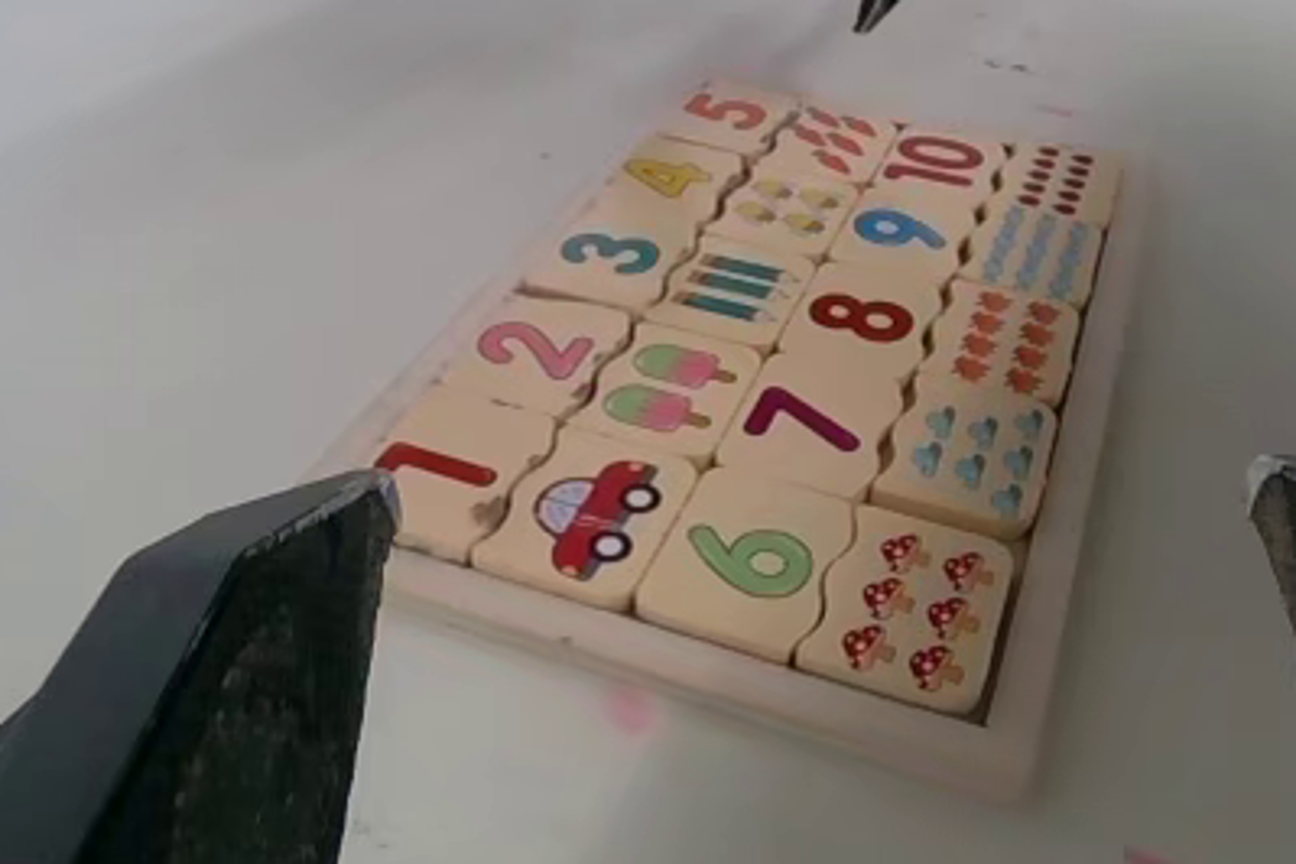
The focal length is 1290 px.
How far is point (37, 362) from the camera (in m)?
0.242
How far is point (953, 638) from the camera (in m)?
0.196
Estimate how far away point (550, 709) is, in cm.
18.6
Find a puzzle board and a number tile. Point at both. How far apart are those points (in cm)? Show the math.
Puzzle board: at (748, 449), depth ≈ 22.8 cm
Number tile: at (755, 540), depth ≈ 21.0 cm
Offset in the image plane ≈ 1.4 cm
Depth offset = 22.8 - 21.0 = 1.8 cm
Distance = sqrt(offset in the image plane^2 + depth offset^2) = sqrt(1.4^2 + 1.8^2) = 2.3 cm
